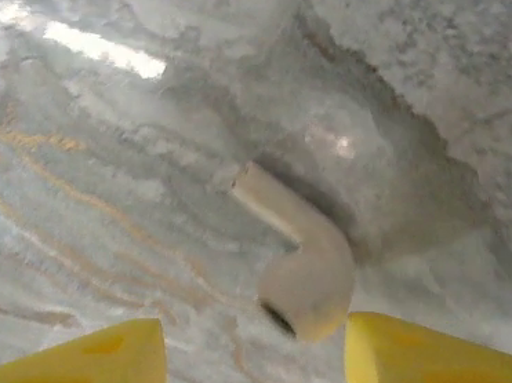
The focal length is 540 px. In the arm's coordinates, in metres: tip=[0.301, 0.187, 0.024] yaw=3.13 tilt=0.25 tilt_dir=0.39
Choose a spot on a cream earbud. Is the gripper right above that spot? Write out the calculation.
Cream earbud: at (302, 267)
Where the gripper would land: (269, 284)
Gap right in the picture ≈ 0.007 m
Gap up in the picture ≈ 0.014 m
Picture right, in the arm's axes = (cos(yaw), sin(yaw)) = (cos(3.13), sin(3.13)) = (-1.000, 0.012)
Picture up, in the arm's axes = (-sin(yaw), cos(yaw)) = (-0.012, -1.000)
Move = gap right * picture right + gap up * picture up = 0.007 * (-1.000, 0.012) + 0.014 * (-0.012, -1.000) = (-0.007, -0.014) m
Target = tip + move = (0.301, 0.187) + (-0.007, -0.014) = (0.294, 0.173) m
Length of the move = sqrt((-0.007)^2 + (-0.014)^2) = 0.016 m
Lined up (within 0.02 m)? 0.016 < 0.02, so yes
